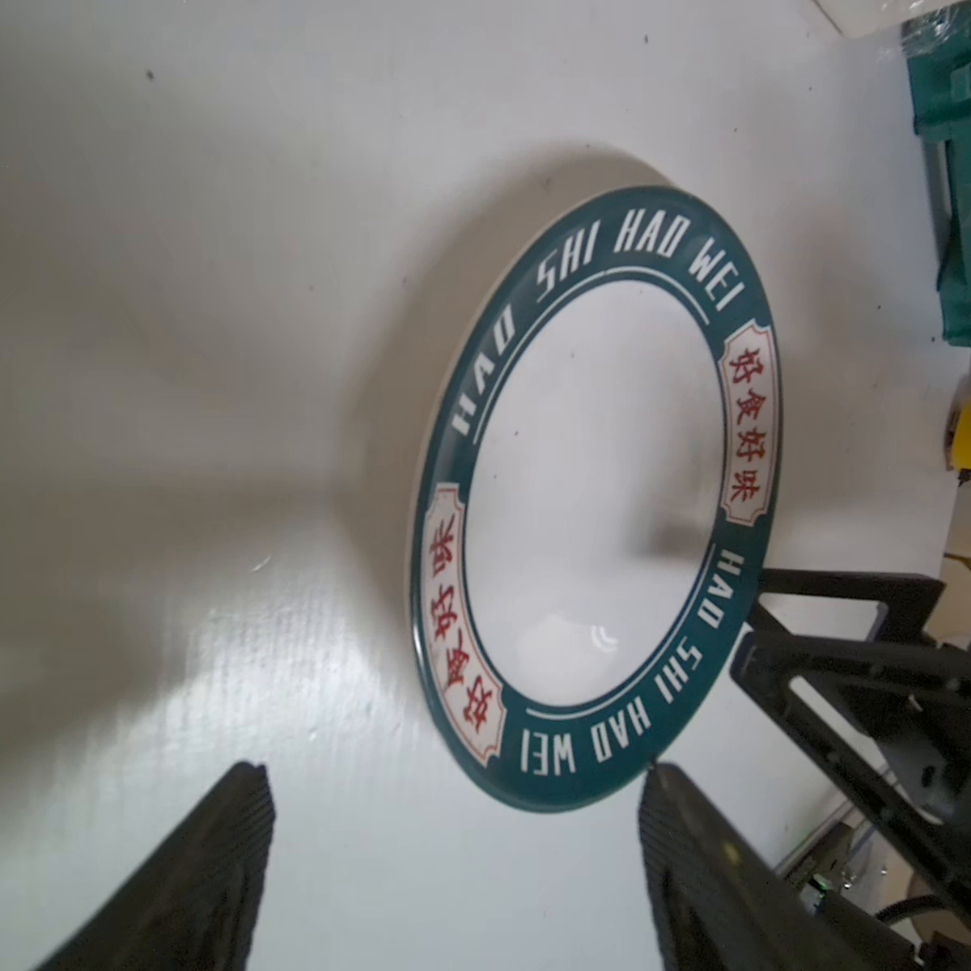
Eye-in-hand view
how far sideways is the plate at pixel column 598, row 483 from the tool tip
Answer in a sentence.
The sideways correction needed to align the end effector with the plate at pixel column 598, row 483 is 4.6 centimeters to the right.
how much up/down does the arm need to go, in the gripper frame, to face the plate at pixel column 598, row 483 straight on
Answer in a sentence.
Seen from the wrist camera, the plate at pixel column 598, row 483 sits off the gripper axis vertically, at 0.7 centimeters up.
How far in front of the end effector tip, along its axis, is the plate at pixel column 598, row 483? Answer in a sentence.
Depth-wise, along the approach, the plate at pixel column 598, row 483 lies in front of the fingers by 9.7 centimeters.
